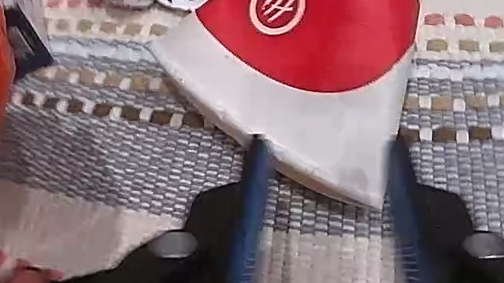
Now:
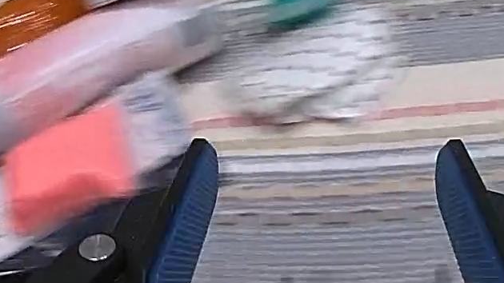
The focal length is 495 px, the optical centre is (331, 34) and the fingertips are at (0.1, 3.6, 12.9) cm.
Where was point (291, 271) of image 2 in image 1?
[80, 166]
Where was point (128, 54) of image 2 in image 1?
out of view
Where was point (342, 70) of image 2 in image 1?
out of view
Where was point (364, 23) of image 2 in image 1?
out of view
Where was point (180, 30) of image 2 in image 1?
out of view
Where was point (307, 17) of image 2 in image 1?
out of view
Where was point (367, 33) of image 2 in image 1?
out of view
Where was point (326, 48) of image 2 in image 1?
out of view
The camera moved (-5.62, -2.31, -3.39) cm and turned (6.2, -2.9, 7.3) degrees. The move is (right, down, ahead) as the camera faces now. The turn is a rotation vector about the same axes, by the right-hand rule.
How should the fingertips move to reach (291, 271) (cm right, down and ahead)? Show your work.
In image 1: (80, 166)
Lens distortion: too large to triangulate
Depth ≈ 18.9 cm
Right of the camera ≈ -1.7 cm
Down from the camera ≈ 9.9 cm
Offset = (right, down, depth) - fingertips = (-1.7, 9.9, 18.9) - (0.1, 3.6, 12.9) = (-1.8, 6.3, 6.0) cm
Would closing now pinch that exact spot? no
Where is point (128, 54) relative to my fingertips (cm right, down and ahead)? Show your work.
In image 1: out of view, so can't triangulate
Depth ≈ 23.2 cm
Right of the camera ≈ -10.2 cm
Down from the camera ≈ 1.0 cm
Offset = (right, down, depth) - fingertips = (-10.2, 1.0, 23.2) - (0.1, 3.6, 12.9) = (-10.3, -2.6, 10.3) cm
Would closing now pinch that exact spot? no
